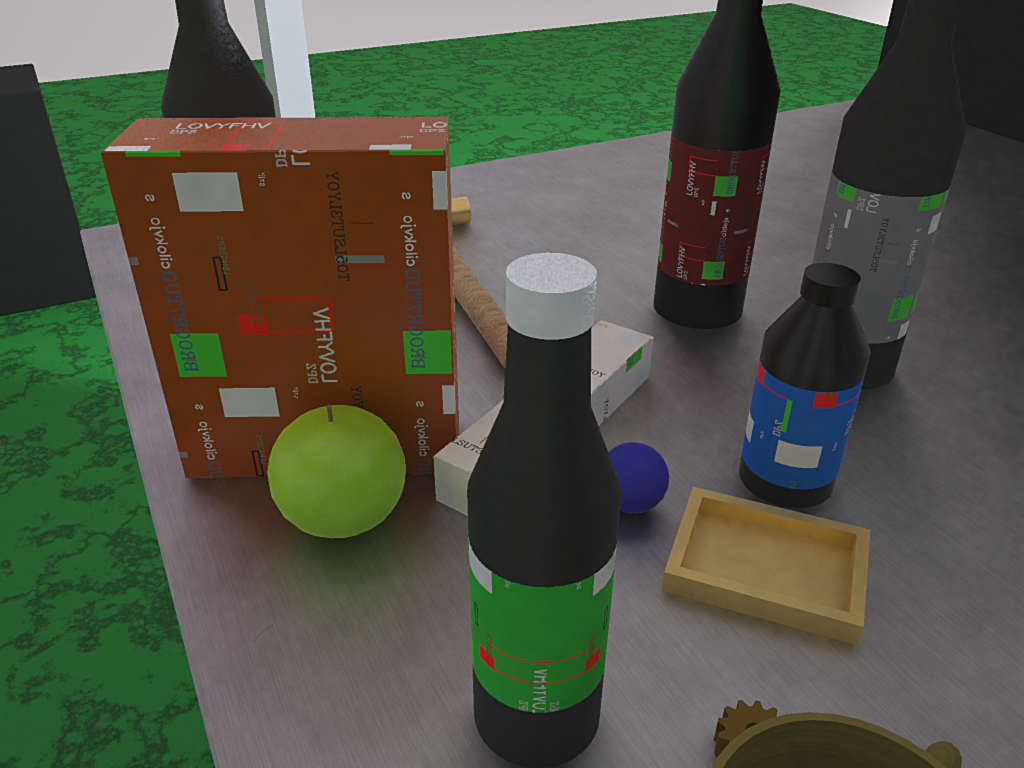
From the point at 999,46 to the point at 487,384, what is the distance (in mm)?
913

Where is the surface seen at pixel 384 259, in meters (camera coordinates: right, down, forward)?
(-0.070, -0.068, 0.476)

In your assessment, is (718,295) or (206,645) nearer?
(206,645)

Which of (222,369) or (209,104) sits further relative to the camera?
(209,104)

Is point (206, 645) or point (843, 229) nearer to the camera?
point (206, 645)

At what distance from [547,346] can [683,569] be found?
233 mm

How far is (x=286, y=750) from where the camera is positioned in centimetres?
39.7

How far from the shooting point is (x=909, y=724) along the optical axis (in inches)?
16.13

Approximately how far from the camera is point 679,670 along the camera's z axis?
43.5 centimetres

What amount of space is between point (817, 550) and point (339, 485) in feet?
0.90

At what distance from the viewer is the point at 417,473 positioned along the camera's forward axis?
0.56m

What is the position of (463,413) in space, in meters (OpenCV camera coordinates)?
(-0.034, 0.021, 0.618)

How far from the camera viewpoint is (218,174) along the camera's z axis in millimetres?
447

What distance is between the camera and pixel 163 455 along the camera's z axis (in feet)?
1.89

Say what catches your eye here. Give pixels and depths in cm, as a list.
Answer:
- box (292, 277): 48.0 cm
- tray (771, 564): 49.2 cm

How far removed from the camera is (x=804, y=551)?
50.1cm

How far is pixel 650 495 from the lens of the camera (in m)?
0.51

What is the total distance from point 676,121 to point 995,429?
31.6 cm
